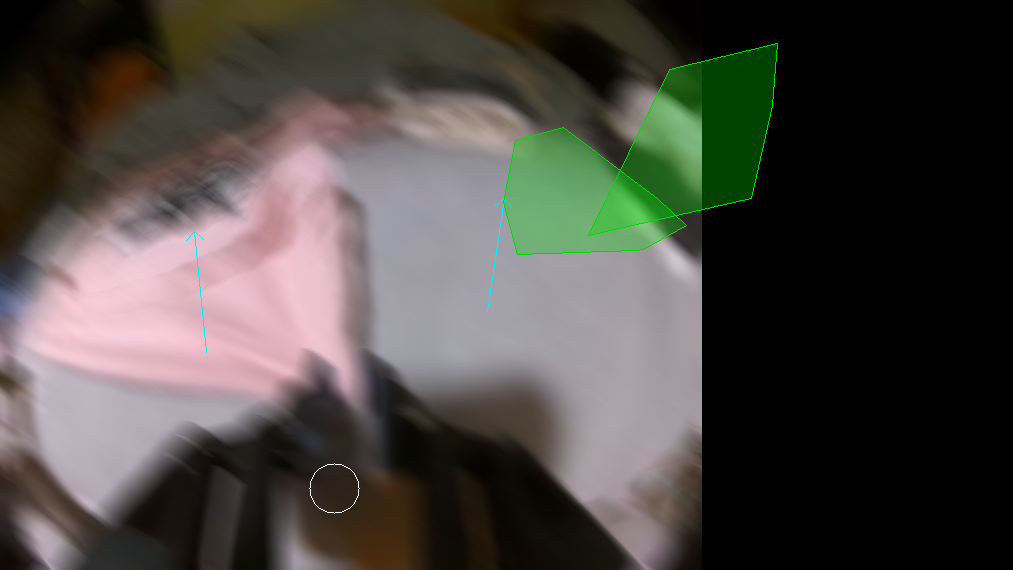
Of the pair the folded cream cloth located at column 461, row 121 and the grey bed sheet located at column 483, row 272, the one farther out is the folded cream cloth.
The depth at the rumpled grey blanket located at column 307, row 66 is 15.6 inches.
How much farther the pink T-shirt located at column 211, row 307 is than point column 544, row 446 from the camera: 2.9 inches.
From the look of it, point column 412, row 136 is 10.2 inches from the camera.
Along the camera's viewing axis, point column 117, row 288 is 7.8 inches out.
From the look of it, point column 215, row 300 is 6.6 inches from the camera.
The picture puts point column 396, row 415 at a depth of 3.3 inches.
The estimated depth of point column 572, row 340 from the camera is 4.5 inches.
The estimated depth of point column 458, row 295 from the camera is 5.7 inches.
